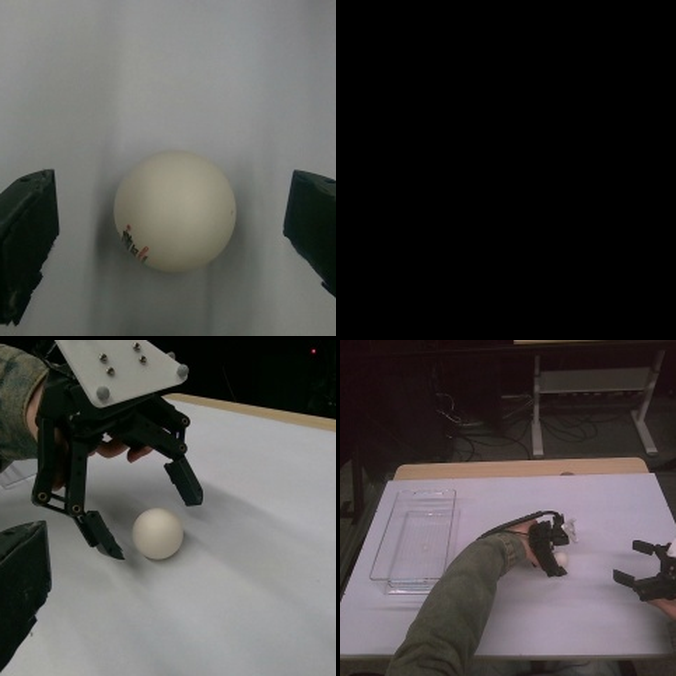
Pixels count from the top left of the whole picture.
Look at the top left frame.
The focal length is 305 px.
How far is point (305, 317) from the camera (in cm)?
11.9
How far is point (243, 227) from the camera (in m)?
0.126
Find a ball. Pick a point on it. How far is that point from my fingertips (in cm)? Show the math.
Where the fingertips would meet: pixel (171, 188), depth ≈ 11.4 cm
Ball: pixel (174, 210), depth ≈ 9.1 cm
Forward = object depth - fingertip depth = 9.1 - 11.4 = -2.3 cm
Right of the fingertips ≈ -0.1 cm
Down from the fingertips ≈ 0.5 cm
Straight-line distance = √(forward² + right² + down²) = √((-2.3)² + (-0.1)² + 0.5²) = 2.4 cm
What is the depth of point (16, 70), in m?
0.148
